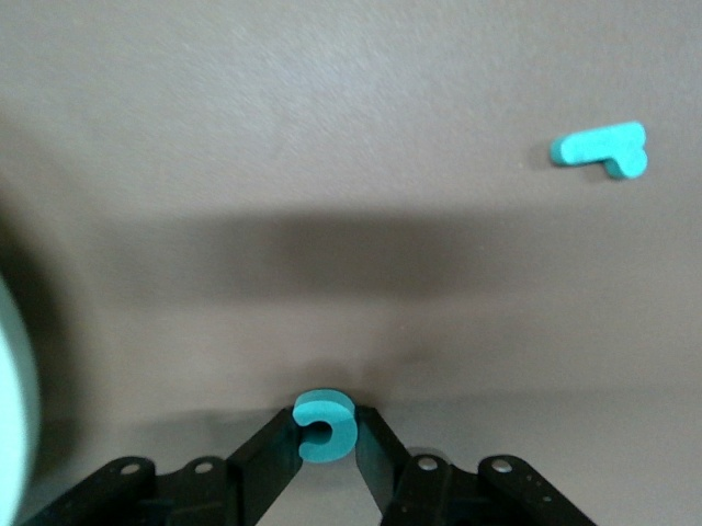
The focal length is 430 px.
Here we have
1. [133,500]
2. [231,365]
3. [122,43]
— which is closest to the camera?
[133,500]

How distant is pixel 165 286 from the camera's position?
141mm

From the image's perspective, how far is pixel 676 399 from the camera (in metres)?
0.153

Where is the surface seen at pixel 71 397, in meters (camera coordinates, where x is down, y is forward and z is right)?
(0.046, 0.149, -0.100)

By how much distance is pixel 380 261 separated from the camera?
14.0 cm

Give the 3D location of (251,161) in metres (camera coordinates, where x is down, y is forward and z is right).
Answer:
(-0.033, 0.133, -0.032)

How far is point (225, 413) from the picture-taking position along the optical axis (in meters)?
0.153

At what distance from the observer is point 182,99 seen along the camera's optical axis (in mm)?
128

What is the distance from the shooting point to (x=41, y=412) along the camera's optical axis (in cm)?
15.0

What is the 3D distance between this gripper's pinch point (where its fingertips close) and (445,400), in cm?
4.7

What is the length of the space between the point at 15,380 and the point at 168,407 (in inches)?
1.86

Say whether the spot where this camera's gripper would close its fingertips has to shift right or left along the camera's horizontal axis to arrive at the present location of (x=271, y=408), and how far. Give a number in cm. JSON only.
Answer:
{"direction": "left", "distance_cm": 1.9}

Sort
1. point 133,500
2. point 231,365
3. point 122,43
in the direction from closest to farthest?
point 133,500 → point 122,43 → point 231,365

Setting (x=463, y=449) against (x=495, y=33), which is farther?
(x=463, y=449)

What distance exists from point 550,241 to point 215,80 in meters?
0.117

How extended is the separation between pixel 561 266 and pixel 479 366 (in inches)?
1.72

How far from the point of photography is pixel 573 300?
14.4cm

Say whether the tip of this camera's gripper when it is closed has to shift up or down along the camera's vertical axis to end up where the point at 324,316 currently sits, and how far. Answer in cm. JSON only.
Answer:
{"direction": "up", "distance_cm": 4.6}

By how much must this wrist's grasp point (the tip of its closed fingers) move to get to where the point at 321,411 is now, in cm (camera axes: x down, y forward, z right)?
(-1.5, -2.5, 0.0)

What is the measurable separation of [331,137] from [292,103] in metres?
0.016

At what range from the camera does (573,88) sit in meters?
0.128

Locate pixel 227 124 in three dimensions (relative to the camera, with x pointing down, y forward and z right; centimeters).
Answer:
(-4.4, 13.0, -3.9)

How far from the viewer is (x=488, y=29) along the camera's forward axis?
12.4 cm

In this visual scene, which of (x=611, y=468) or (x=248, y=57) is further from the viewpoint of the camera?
(x=611, y=468)

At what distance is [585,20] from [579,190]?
50 mm

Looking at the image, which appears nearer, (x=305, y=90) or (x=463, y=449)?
(x=305, y=90)

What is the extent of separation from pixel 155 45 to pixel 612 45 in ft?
0.446
